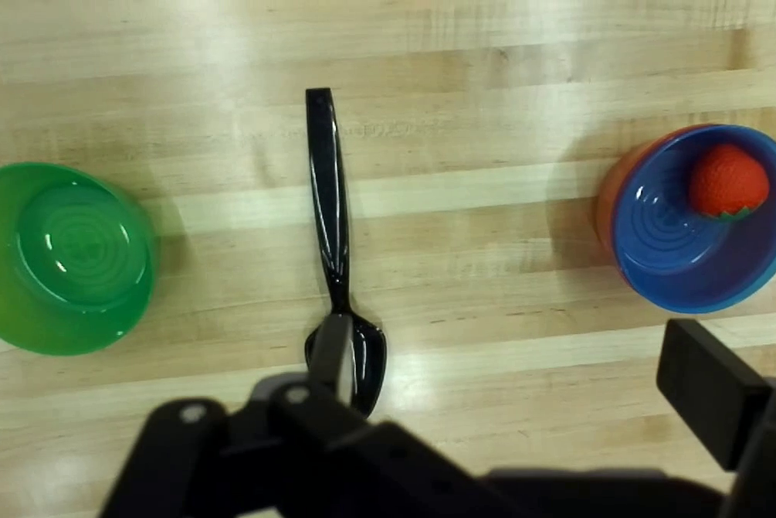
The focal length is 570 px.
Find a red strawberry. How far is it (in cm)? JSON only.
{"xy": [728, 182], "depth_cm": 35.1}
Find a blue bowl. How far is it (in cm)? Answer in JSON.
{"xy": [672, 231], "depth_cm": 40.0}
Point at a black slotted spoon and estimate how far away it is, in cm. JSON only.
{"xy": [329, 193], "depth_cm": 37.3}
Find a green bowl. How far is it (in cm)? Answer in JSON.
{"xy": [50, 259], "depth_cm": 37.9}
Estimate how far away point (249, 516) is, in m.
0.451
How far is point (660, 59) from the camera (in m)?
0.382
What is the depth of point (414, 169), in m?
0.388
